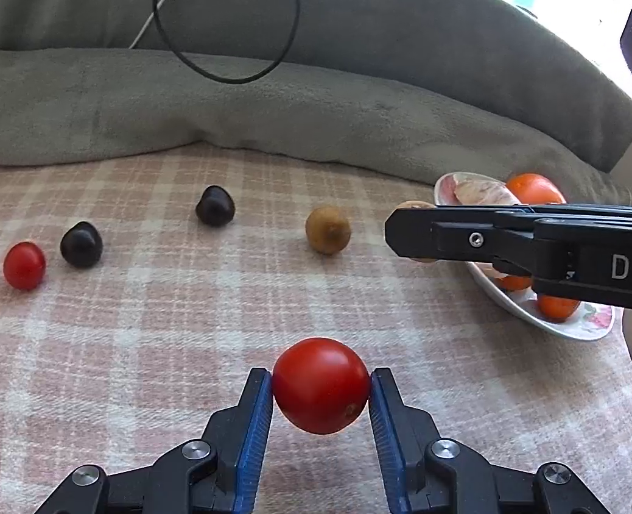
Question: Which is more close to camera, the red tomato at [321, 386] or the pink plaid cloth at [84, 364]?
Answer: That's the red tomato.

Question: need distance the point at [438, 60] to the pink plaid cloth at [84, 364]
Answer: Around 35.7 centimeters.

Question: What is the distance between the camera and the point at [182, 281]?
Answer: It's roughly 18.7 centimeters from the lens.

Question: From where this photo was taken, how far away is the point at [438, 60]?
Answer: Roughly 30.4 centimeters.

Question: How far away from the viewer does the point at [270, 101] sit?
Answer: Around 25.9 centimeters.

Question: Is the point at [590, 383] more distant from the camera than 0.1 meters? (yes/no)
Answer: Yes

